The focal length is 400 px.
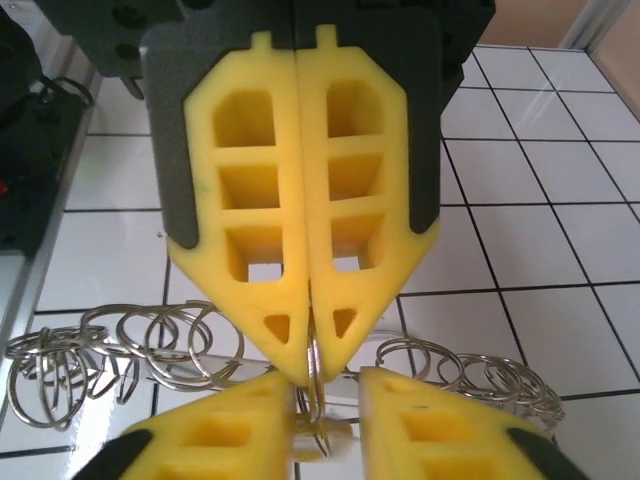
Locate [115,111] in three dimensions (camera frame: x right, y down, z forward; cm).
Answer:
(-22.6, -14.7, 43.3)

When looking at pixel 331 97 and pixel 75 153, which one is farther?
pixel 75 153

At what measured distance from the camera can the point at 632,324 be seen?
14.41 inches

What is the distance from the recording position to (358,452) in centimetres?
28.2

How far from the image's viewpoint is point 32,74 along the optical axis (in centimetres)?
30.7

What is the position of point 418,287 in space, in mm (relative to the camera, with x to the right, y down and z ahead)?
(90, 40, 361)

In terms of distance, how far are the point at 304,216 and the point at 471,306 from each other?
0.32m

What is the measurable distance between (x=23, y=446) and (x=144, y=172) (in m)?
0.25

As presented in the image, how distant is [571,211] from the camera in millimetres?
434

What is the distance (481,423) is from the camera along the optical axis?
0.07m

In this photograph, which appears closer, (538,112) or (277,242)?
(277,242)

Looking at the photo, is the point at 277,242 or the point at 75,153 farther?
the point at 75,153

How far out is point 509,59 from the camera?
0.58 meters

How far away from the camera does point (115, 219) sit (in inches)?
14.23

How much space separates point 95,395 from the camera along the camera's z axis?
27.5 centimetres

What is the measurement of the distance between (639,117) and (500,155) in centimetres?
25.5

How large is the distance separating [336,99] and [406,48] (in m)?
0.01

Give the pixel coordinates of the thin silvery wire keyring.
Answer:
[315,405]
